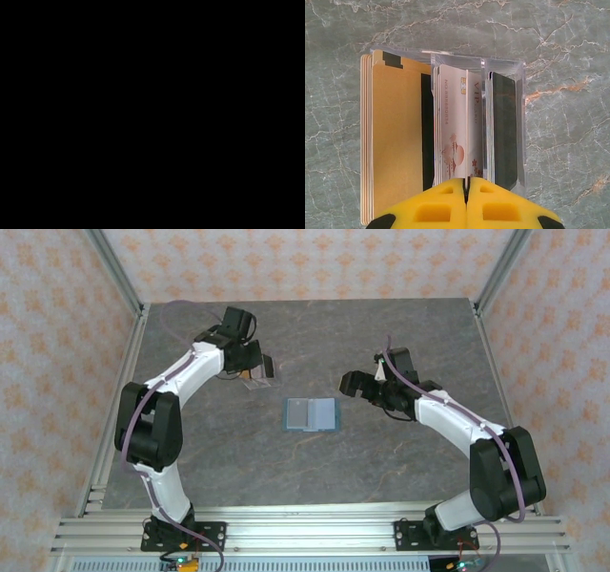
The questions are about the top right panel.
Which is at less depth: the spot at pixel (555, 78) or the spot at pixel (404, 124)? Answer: Pretty sure it's the spot at pixel (404, 124).
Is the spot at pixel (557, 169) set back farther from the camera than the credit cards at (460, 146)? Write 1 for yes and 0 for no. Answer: 1
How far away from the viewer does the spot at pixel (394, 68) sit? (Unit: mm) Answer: Maybe 120 millimetres.
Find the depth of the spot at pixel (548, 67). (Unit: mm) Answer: It's 211 millimetres away.
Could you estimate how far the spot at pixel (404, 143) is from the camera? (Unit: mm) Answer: Somewhere near 124 millimetres.
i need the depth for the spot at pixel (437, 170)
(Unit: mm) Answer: Roughly 131 millimetres from the viewpoint.
